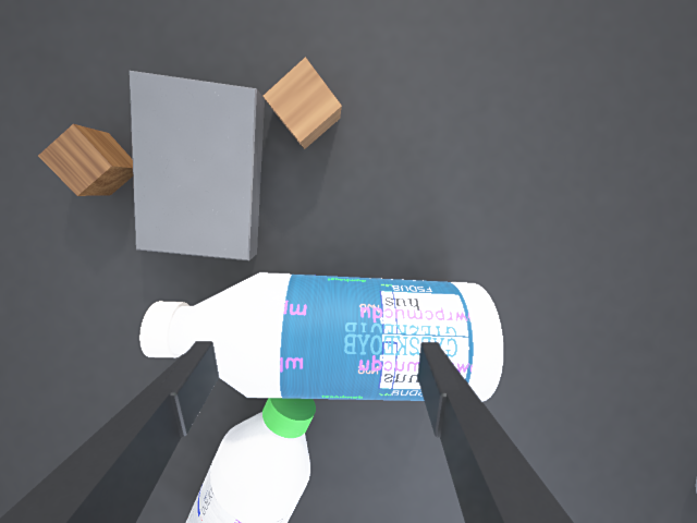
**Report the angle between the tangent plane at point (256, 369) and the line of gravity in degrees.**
86

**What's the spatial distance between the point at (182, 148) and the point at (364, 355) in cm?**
14.2

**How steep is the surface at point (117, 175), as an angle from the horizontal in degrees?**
90

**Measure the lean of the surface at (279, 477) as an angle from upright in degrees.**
54

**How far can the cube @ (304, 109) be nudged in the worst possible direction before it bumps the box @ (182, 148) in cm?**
0.5

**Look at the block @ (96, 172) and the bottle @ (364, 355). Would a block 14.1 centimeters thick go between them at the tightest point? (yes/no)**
no

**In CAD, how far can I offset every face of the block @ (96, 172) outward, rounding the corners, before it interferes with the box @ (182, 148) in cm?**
0.7

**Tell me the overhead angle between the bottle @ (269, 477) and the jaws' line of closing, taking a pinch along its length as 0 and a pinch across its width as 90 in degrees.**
65

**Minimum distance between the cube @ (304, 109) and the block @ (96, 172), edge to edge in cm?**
8.6

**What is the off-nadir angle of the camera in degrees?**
14

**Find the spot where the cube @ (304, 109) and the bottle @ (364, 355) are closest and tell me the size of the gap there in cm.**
7.1

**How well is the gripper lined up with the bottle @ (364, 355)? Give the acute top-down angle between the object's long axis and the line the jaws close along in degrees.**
4

